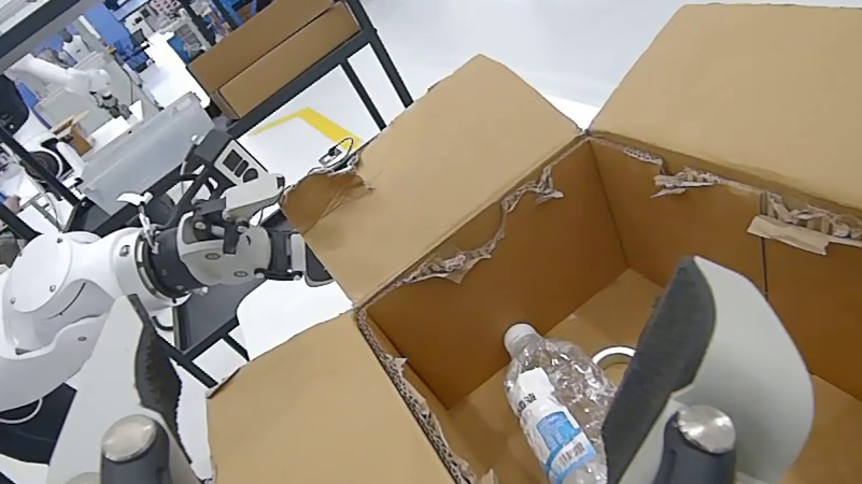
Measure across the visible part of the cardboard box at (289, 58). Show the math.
Real size: about 29.9 cm
Edge pixels: (221, 108), (351, 14)
Apparent size = sqrt((351 - 221)^2 + (108 - 14)^2) = 160 px
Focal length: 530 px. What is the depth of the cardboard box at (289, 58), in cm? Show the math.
Distance = focal length * real size / apparent size = 530 * 29.9 / 160 = 99.0 cm
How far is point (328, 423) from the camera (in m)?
0.299
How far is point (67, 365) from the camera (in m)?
0.454
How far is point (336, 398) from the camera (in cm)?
31.2
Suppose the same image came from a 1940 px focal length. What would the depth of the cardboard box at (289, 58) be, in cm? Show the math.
Distance = focal length * real size / apparent size = 1940 * 29.9 / 160 = 362.5 cm
